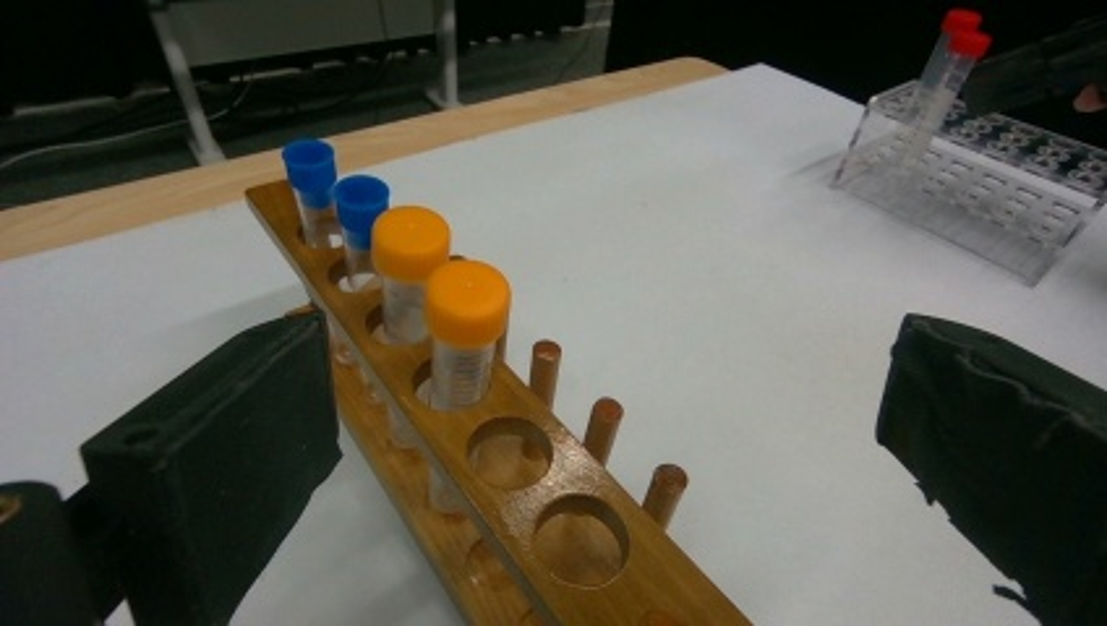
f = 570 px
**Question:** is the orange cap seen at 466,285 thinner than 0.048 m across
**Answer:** Yes

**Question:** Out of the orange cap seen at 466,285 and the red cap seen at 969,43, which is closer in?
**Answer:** Going with the orange cap.

